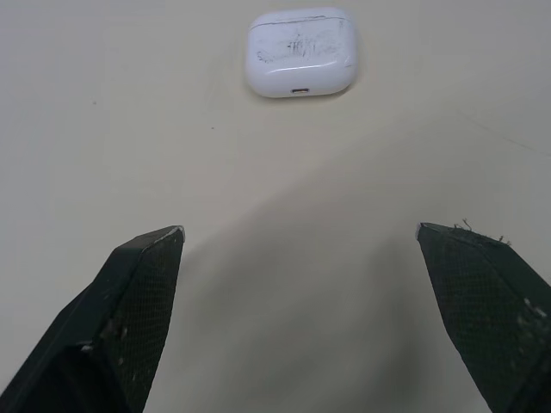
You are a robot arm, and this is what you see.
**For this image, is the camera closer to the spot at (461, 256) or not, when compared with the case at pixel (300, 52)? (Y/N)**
Y

